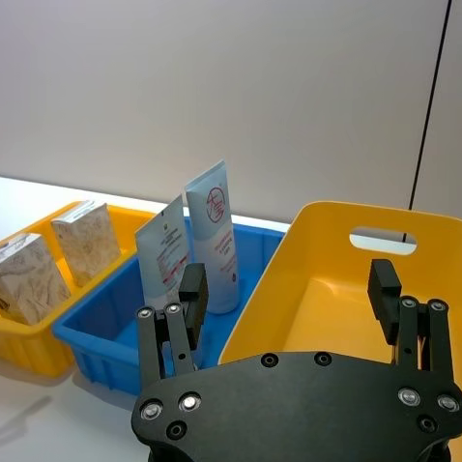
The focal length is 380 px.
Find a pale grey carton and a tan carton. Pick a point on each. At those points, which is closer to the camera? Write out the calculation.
Pale grey carton: at (22, 279), depth ≈ 37.5 cm
Tan carton: at (87, 241), depth ≈ 46.7 cm
Compare the depths: 37.5 < 46.7
Answer: pale grey carton
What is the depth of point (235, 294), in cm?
46.2
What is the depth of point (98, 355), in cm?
32.7
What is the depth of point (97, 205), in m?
0.477
